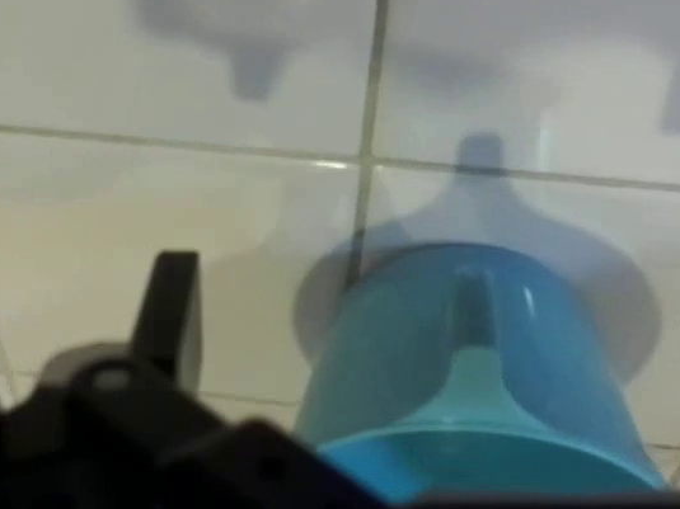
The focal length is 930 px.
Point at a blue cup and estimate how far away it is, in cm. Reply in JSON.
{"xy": [464, 404], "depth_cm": 18.3}
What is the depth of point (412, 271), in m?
0.235
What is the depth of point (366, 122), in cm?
21.6
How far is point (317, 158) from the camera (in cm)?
22.6
